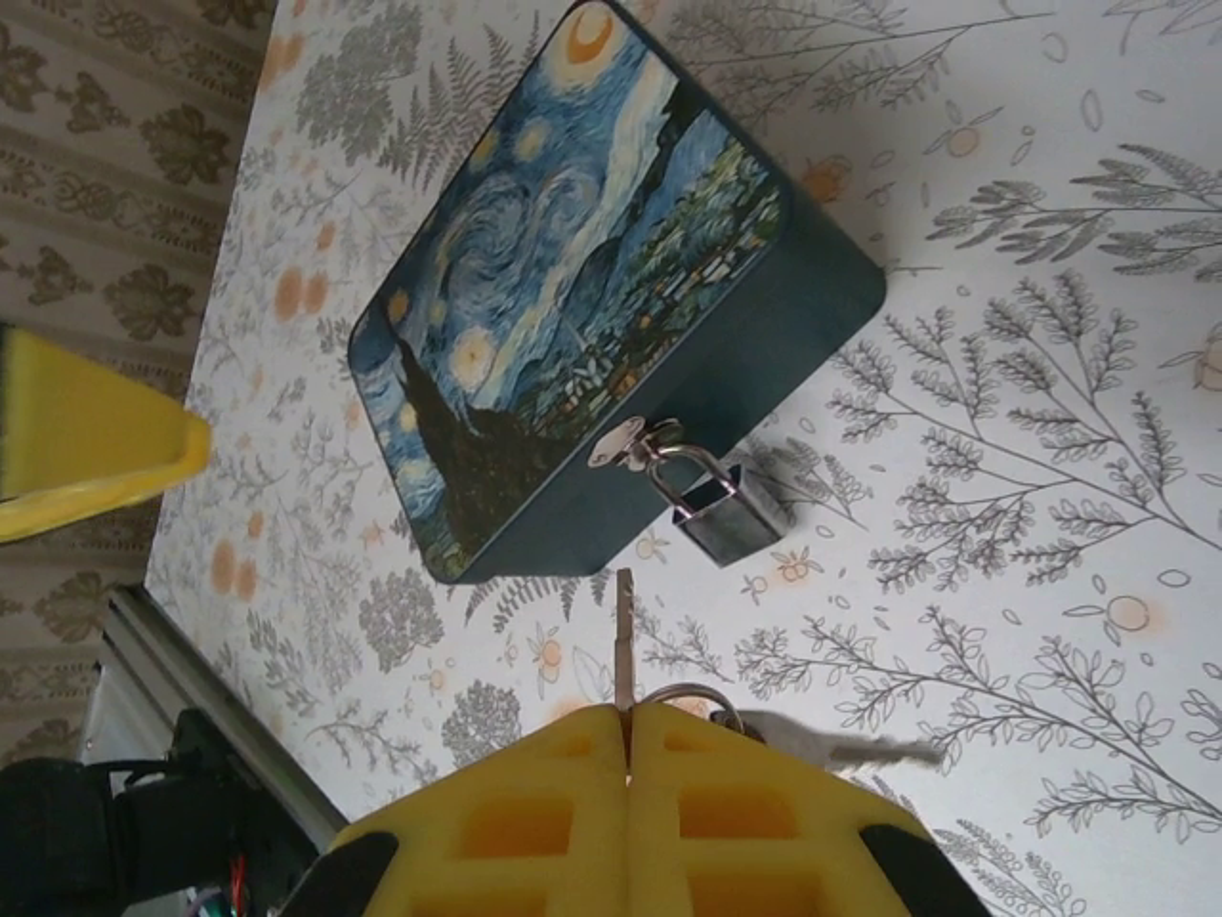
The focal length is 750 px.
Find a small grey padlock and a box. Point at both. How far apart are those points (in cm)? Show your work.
Small grey padlock: at (728, 514), depth ≈ 24.6 cm
Box: at (617, 262), depth ≈ 22.1 cm
Offset in the image plane ≈ 8.5 cm
Depth offset = 24.6 − 22.1 = 2.5 cm
Total distance = √(offset in the image plane² + depth offset²) = √(8.5² + 2.5²) = 8.9 cm
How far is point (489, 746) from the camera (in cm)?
34.0
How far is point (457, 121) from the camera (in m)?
0.415
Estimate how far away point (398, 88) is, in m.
0.461
